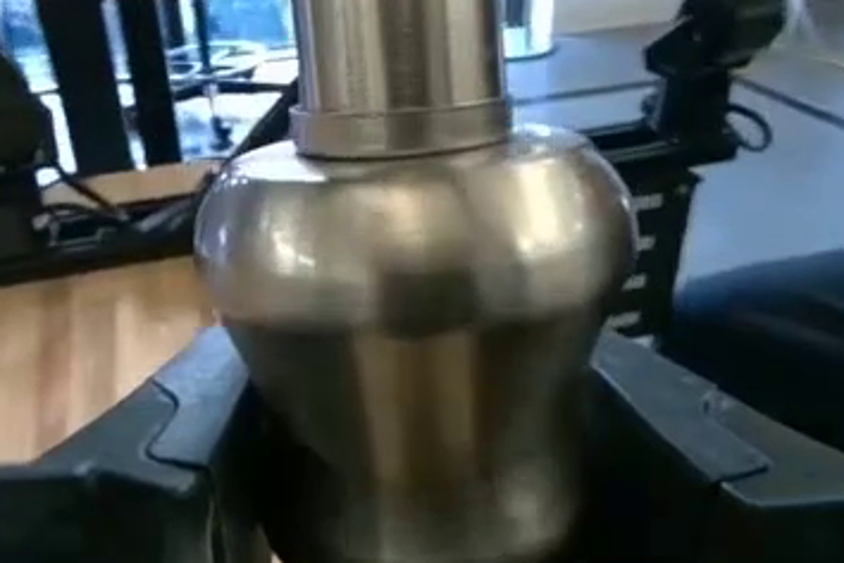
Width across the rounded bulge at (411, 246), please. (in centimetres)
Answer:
Roughly 1.5 cm.
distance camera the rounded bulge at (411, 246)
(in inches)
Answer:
It's 2.5 in away.
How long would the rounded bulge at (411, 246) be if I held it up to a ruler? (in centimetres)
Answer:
Approximately 4.1 cm.
